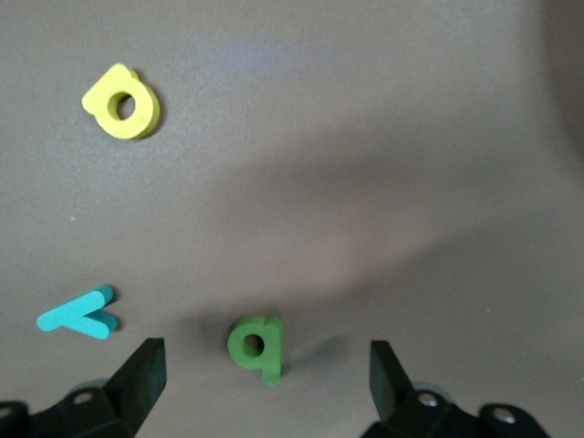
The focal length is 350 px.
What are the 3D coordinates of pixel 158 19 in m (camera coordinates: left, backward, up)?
(0.055, -0.141, 0.081)

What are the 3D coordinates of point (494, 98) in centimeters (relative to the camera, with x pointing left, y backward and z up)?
(-8.3, -14.5, 5.1)

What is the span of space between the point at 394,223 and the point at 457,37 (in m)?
0.08

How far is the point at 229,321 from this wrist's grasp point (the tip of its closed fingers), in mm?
23

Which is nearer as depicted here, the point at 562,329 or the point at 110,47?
the point at 110,47

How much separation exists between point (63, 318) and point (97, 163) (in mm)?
72

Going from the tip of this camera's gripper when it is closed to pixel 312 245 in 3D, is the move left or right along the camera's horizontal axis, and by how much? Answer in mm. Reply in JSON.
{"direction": "right", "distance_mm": 19}

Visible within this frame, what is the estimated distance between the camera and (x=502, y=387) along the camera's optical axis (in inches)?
6.81

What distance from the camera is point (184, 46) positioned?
0.14 m

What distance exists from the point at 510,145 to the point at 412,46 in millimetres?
59

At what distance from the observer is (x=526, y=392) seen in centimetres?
17.3

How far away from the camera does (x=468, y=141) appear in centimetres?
14.9

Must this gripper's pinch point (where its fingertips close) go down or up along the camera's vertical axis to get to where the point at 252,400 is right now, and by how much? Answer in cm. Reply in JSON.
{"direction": "down", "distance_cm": 3.0}

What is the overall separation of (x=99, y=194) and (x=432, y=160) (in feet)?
0.48

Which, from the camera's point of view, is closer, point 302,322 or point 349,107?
point 349,107

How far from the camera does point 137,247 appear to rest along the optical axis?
0.16 m

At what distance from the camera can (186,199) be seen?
0.15 meters

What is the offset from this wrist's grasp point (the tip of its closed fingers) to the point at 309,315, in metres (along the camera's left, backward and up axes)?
(-0.018, -0.002, 0.015)

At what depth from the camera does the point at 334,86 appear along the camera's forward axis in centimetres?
14.5

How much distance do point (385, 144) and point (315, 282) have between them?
0.225ft

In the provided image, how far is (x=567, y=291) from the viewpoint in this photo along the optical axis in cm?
16.2

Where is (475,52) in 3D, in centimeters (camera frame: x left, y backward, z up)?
(-7.4, -14.2, 6.8)

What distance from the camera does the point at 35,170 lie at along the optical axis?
15.4cm

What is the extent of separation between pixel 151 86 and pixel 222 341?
0.391 feet
